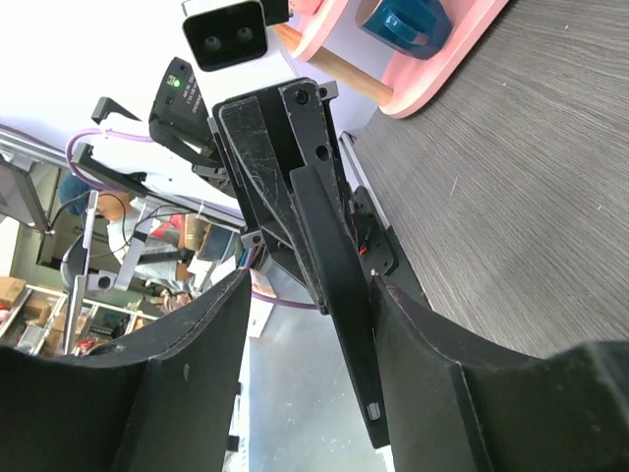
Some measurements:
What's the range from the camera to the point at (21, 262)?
152.1 inches.
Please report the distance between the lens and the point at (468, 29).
18.9 inches.
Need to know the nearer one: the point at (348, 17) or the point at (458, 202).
The point at (458, 202).
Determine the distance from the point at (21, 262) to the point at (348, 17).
175.9 inches.
